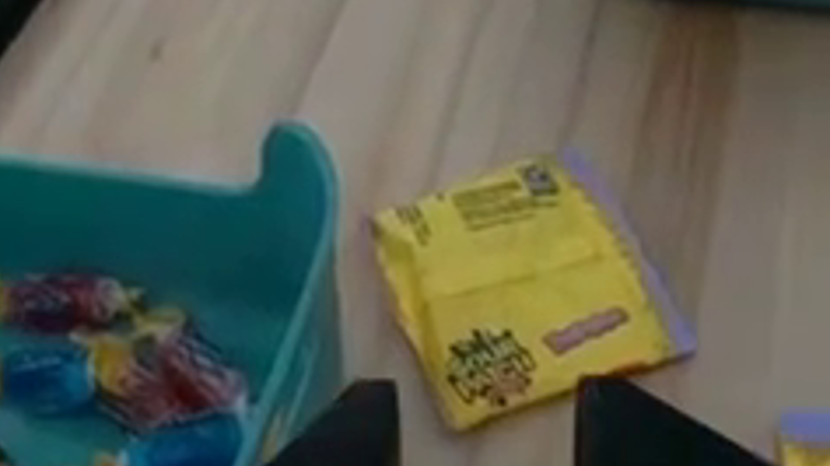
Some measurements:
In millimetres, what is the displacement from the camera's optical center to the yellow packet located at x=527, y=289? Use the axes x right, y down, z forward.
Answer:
45, 15, 319
